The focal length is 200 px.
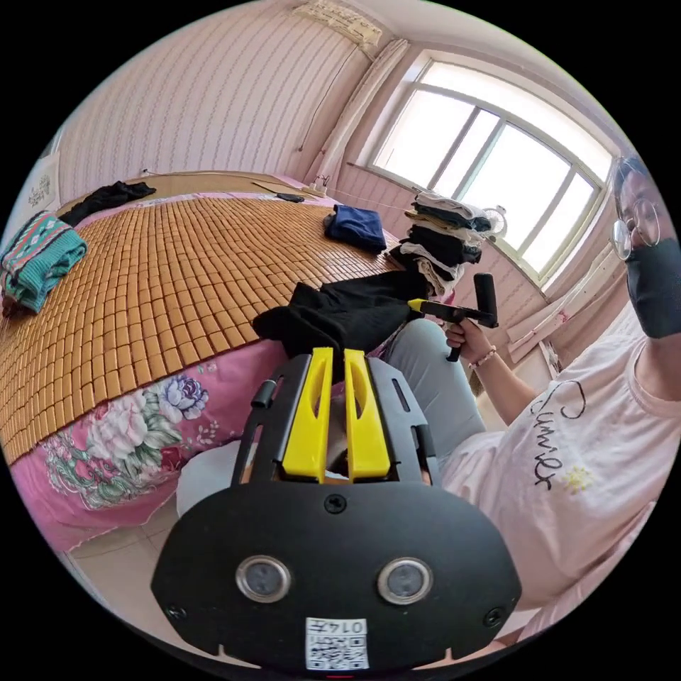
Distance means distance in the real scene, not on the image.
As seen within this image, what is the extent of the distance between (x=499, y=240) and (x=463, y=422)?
1.90m

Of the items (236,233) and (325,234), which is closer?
(236,233)

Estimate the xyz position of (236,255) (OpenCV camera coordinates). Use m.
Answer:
(-0.302, -0.260, 0.488)

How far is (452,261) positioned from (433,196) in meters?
0.30

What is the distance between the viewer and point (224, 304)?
14.13 inches

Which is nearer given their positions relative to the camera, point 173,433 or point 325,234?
point 173,433

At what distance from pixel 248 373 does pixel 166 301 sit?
240 mm

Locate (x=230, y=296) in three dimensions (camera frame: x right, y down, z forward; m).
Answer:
(-0.240, -0.109, 0.380)

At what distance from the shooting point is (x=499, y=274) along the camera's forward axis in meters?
1.43

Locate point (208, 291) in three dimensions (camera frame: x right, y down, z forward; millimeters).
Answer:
(-285, -118, 361)

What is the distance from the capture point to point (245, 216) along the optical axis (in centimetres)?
68.4

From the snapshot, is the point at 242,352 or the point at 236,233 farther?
the point at 236,233

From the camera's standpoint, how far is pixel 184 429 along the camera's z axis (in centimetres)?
21.2

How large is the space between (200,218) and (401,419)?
36.23 inches

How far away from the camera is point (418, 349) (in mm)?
562

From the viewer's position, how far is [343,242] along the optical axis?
83.6 cm

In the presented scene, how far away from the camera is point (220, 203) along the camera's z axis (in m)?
0.71

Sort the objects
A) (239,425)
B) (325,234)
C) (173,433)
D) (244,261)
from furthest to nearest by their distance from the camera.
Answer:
(325,234)
(244,261)
(239,425)
(173,433)

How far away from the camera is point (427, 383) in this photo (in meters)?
0.52

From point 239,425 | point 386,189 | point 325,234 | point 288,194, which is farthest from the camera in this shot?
point 386,189

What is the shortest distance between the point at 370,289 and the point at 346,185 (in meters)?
2.33

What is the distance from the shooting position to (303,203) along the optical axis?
115.1cm

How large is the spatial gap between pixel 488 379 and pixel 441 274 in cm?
55.1
